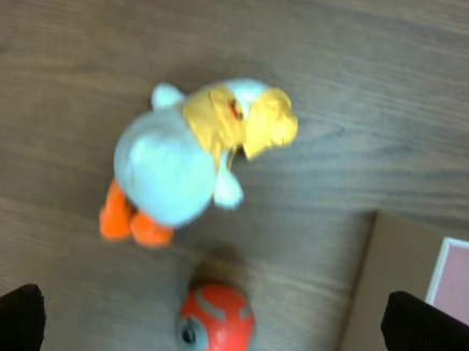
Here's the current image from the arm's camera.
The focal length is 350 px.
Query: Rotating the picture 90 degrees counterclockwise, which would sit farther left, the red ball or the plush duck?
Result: the plush duck
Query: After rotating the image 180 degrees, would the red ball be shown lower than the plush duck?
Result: no
